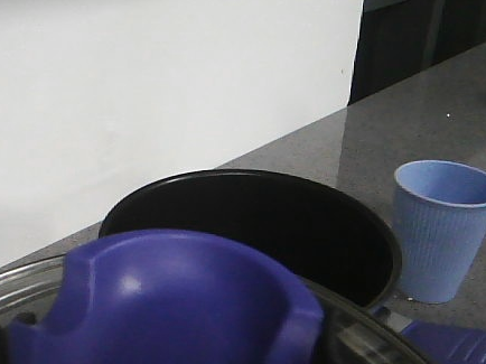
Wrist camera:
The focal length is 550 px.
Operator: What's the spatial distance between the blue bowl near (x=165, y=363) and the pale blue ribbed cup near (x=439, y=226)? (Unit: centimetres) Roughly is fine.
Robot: Somewhere around 38 centimetres.
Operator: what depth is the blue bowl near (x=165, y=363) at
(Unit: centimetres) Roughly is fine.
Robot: I'd estimate 10 centimetres.
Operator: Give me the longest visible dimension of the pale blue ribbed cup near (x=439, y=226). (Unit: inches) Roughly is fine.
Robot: 5 inches, roughly.
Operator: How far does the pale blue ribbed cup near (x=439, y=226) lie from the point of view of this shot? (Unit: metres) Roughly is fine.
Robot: Estimated at 0.43 metres.
